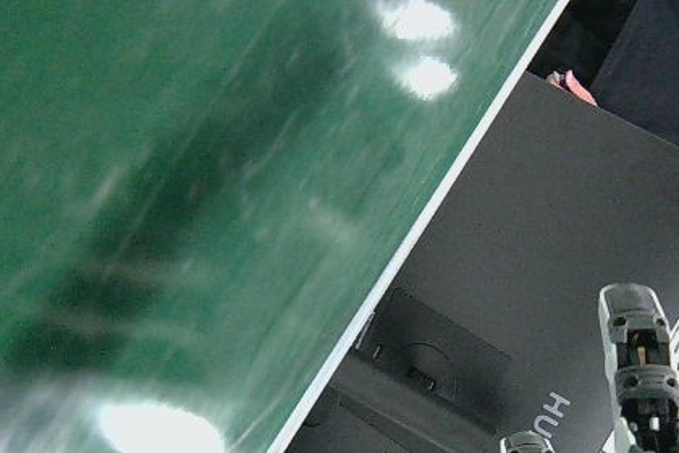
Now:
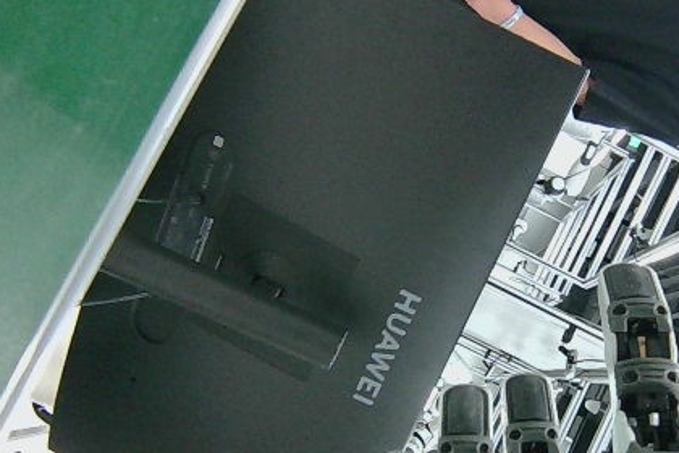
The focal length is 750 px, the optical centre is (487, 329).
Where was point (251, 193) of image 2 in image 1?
[413, 289]
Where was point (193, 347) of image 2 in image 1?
[343, 432]
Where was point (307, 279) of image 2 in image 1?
[460, 374]
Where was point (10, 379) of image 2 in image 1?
out of view
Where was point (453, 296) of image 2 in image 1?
[603, 401]
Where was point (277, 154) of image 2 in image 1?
[441, 254]
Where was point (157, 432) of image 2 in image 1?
out of view
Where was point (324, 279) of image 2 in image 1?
[475, 375]
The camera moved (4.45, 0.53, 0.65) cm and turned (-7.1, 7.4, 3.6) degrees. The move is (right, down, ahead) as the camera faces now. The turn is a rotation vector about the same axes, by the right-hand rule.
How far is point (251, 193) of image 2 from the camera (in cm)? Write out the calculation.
Match in image 1: (413, 289)
Lens distortion: small
Corrected for the turn = (413, 289) rotated by (7.1, -7.4, -3.6) degrees = (306, 201)
Parallax in x = 306 − 251 = 55 px
Pixels from centre = 306 − 487 = -181 px
Depth = (focal length × move right − pixels from centre × move ahead) ÷ parallax = (750 × 4.45 − (-181) × 0.65) ÷ 55 = (3337.5 − (-117.65)) ÷ 55 = 3455.15 ÷ 55 = 62.8 cm
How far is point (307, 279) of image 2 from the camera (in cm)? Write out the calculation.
Match in image 1: (460, 374)
Lens distortion: small
Corrected for the turn = (460, 374) rotated by (7.1, -7.4, -3.6) degrees = (362, 286)
Parallax in x = 362 − 307 = 55 px
Pixels from centre = 362 − 487 = -125 px
Depth = (focal length × move right − pixels from centre × move ahead) ÷ parallax = (750 × 4.45 − (-125) × 0.65) ÷ 55 = (3337.5 − (-81.25)) ÷ 55 = 3418.75 ÷ 55 = 62.2 cm
